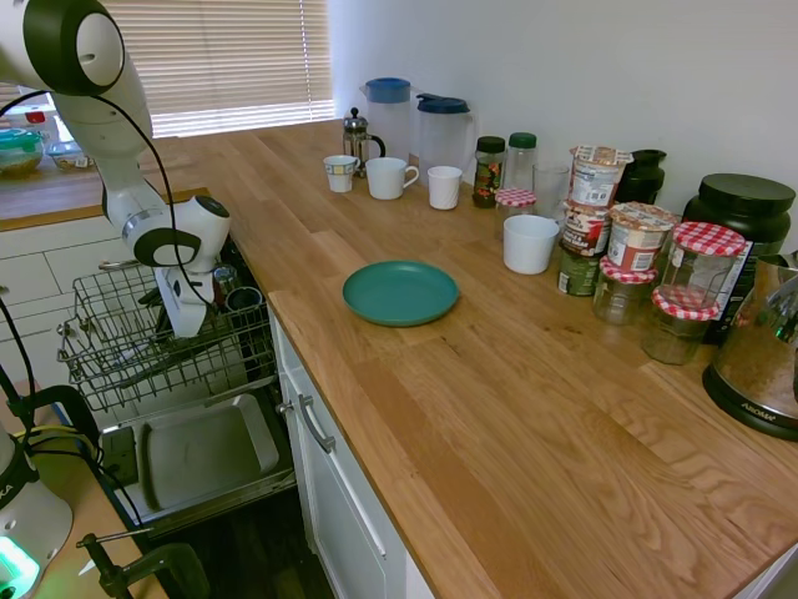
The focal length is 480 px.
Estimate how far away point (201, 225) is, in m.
0.868
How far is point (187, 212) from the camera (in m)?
0.856
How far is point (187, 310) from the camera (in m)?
0.917
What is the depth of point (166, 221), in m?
0.829
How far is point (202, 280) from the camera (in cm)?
94.3
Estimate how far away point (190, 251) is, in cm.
86.1
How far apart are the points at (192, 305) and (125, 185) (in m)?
0.240
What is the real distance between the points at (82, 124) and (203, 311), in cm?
40.2
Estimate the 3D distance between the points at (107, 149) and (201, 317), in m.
0.372
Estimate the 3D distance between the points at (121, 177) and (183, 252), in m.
0.157
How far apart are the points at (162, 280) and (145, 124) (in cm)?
43.4
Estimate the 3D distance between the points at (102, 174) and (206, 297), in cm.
26.9
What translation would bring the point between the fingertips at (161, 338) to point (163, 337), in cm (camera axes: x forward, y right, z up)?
-1.4, 1.2, 0.4
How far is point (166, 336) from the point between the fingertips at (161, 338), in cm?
2.3
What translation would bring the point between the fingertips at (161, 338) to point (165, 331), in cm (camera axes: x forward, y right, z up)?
-2.8, 2.2, 1.8
